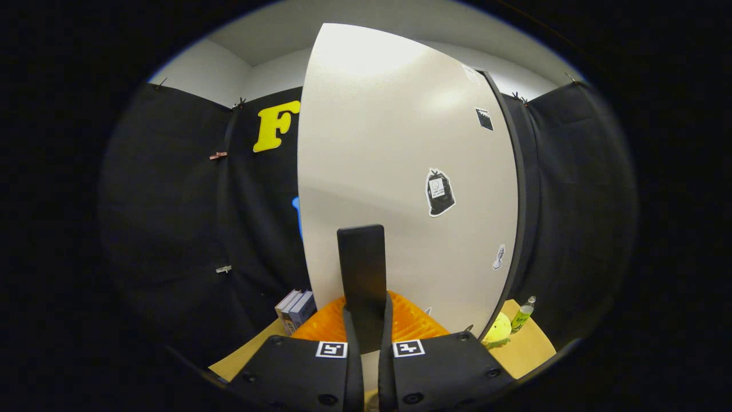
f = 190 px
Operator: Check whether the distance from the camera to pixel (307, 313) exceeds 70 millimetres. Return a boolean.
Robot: true
